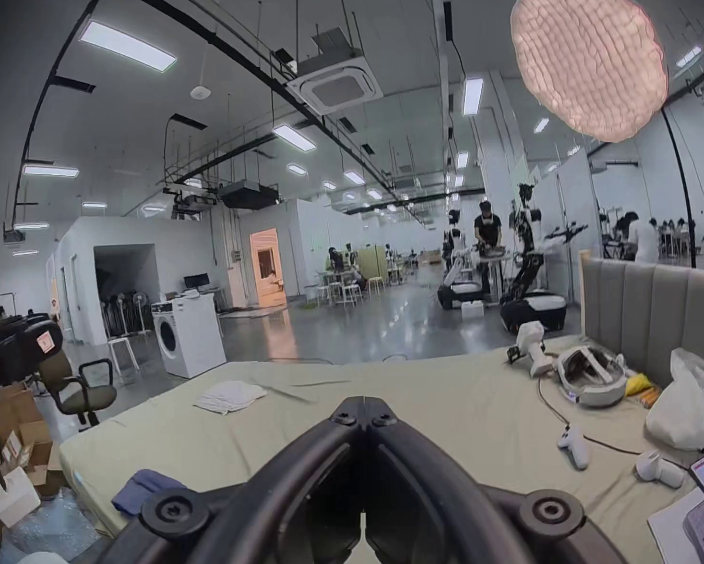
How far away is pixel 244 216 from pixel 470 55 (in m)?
7.738

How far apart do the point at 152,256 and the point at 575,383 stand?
8.533 meters

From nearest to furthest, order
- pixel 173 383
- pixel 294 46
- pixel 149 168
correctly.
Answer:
1. pixel 173 383
2. pixel 294 46
3. pixel 149 168

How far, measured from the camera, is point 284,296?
27.010 feet

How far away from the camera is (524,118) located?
6585 millimetres

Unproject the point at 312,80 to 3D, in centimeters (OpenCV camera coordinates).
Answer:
(-52.3, -249.9, 278.9)

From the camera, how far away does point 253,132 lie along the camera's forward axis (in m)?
6.667

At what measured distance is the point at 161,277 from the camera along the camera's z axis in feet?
20.997

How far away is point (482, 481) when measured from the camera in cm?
42.6

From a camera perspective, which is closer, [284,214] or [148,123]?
[148,123]

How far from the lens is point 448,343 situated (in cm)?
269.3

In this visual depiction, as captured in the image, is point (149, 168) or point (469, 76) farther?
point (149, 168)

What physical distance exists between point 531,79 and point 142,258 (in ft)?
29.021

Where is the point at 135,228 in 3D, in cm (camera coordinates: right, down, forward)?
(-597.0, -143.3, 590.2)

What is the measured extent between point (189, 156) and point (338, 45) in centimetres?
572.2

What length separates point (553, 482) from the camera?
34.3 cm

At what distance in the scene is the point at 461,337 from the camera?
9.017 feet

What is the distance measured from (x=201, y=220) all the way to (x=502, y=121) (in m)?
9.047

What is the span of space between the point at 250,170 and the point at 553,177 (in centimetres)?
833.3

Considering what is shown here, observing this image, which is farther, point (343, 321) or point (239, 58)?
point (343, 321)

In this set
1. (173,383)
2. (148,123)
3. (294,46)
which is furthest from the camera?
(148,123)

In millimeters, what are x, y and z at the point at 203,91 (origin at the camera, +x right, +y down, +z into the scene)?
(-1826, -2287, 2458)

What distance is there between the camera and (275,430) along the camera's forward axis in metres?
0.757
